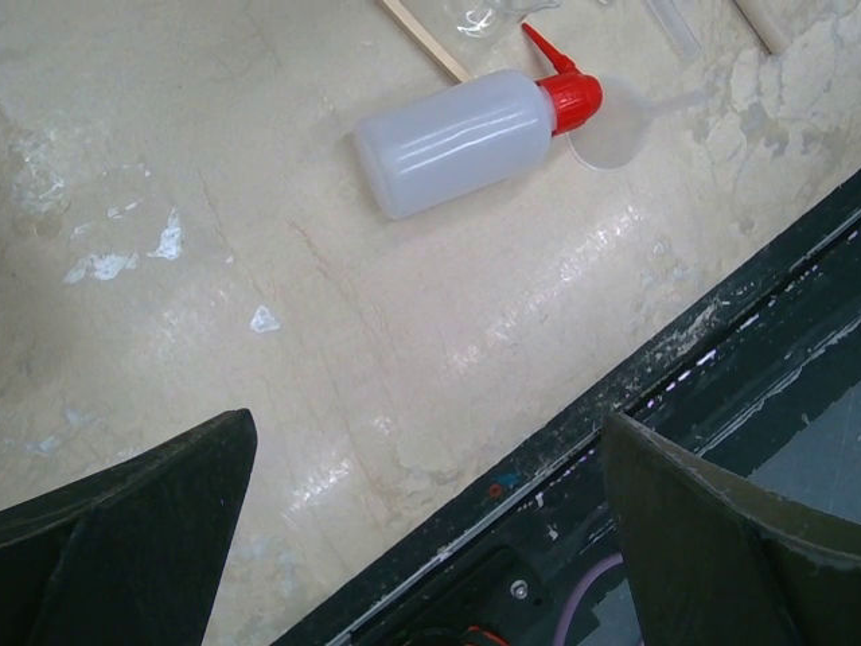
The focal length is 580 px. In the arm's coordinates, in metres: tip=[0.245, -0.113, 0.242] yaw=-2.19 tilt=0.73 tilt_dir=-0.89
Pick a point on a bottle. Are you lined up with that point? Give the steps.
Bottle: pixel (458, 144)
Going straight down, the gripper lands at: (356, 313)
Offset right in the image ≈ 0.052 m
Offset up in the image ≈ 0.099 m
Image right, in the arm's axes = (cos(yaw), sin(yaw)) = (cos(-2.19), sin(-2.19)) = (-0.580, -0.814)
Image up, in the arm's axes = (-sin(yaw), cos(yaw)) = (0.814, -0.580)
Move = offset right × image right + offset up × image up = 0.052 × (-0.580, -0.814) + 0.099 × (0.814, -0.580) = (0.050, -0.100) m
Target = tip + move = (0.245, -0.113) + (0.050, -0.100) = (0.295, -0.213) m
Length of the move = √(0.050² + (-0.100)²) = 0.112 m
Lined up (within 0.02 m)? 0.112 ≥ 0.02, so no
